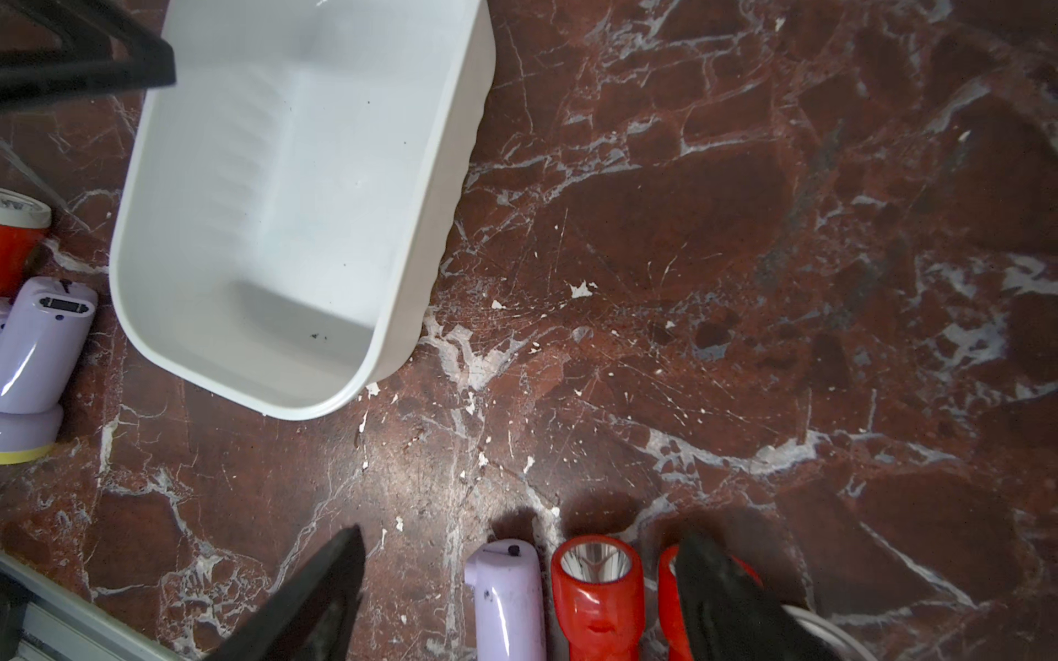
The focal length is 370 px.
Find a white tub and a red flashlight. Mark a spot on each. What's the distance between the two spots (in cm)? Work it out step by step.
White tub: at (306, 141), depth: about 24.7 cm
Red flashlight: at (597, 568), depth: about 19.3 cm
Gap in the image plane: about 29.5 cm
Depth gap = 24.7 - 19.3 = 5.4 cm
Total distance = sqrt(gap in the image plane^2 + depth gap^2) = sqrt(29.5^2 + 5.4^2) = 30.0 cm
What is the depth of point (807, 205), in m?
0.20
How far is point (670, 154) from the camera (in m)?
0.21
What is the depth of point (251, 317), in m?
0.24
